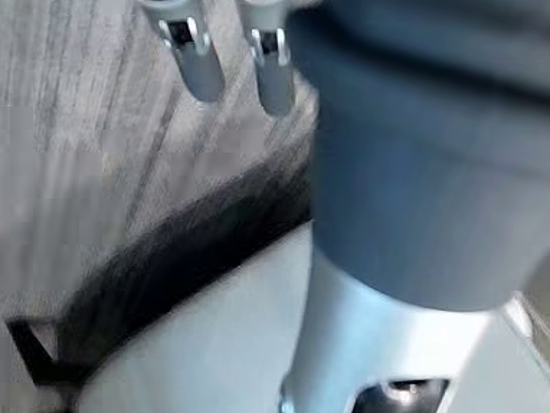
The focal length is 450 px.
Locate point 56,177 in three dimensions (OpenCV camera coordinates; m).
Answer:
(-0.231, -0.029, 0.516)

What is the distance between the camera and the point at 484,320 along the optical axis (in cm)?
7.0

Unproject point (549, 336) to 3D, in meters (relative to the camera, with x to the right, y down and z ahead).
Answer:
(0.843, 0.397, 1.290)

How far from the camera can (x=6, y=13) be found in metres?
0.38

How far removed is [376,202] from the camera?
0.06 m

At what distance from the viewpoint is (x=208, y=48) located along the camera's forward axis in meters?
0.14

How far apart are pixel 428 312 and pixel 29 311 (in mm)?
708

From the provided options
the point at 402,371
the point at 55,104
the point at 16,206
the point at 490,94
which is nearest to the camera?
the point at 490,94

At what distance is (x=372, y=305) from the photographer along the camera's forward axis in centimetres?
7.1

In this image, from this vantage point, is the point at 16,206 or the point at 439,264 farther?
the point at 16,206

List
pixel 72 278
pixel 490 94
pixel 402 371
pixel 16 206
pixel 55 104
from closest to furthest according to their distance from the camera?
pixel 490 94 → pixel 402 371 → pixel 55 104 → pixel 16 206 → pixel 72 278

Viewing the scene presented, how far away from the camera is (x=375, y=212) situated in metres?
0.07

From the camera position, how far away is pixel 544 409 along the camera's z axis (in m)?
0.40

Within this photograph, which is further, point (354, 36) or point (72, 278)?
point (72, 278)

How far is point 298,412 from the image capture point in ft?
0.30

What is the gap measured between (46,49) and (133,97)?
87mm

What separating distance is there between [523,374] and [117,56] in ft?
1.63

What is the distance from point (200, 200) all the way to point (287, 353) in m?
0.27

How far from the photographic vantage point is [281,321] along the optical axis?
1.618 ft

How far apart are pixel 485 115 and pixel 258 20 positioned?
95 millimetres

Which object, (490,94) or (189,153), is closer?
(490,94)

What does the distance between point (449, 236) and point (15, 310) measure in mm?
708

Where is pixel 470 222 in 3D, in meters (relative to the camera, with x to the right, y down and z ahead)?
(0.026, 0.002, 0.059)
